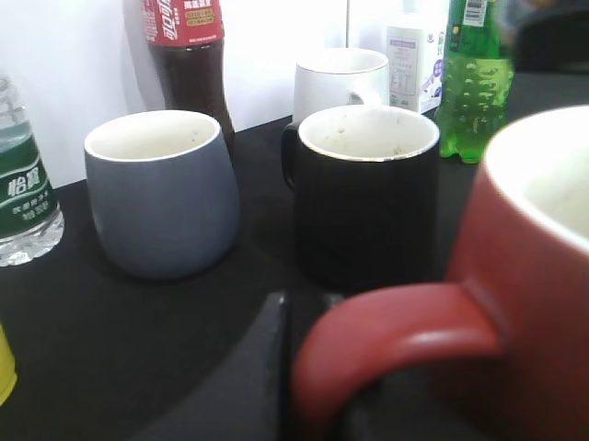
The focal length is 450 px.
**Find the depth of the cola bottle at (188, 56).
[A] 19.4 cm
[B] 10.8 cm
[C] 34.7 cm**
[C] 34.7 cm

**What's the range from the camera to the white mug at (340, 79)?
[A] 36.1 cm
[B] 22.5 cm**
[A] 36.1 cm

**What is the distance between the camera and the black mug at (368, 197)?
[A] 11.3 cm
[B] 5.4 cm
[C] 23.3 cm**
[C] 23.3 cm

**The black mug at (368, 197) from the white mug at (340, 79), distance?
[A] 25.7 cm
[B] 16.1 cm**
[B] 16.1 cm

